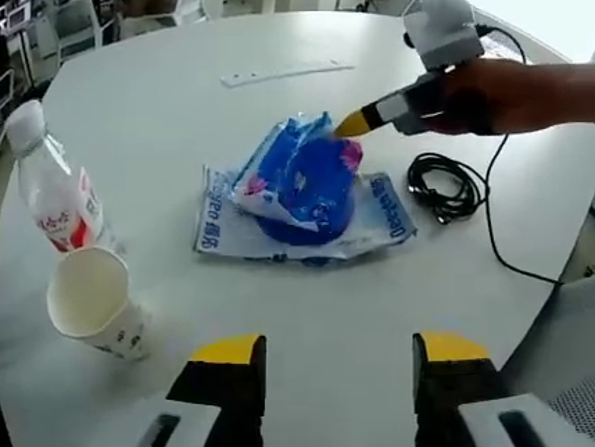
Q1. For the point at column 371, row 4 and the point at column 384, row 286, whose distance to the camera is larger? Answer in JSON.
A1. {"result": "point at column 371, row 4"}

Q2. How far from the camera would you say the point at column 161, row 351 is (inches)? Answer in JSON.
A2. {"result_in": 8.0}

Q3. Looking at this photo, would you say the point at column 369, row 190 is nearer to the camera than the point at column 448, row 267? Answer in JSON.
A3. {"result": false}

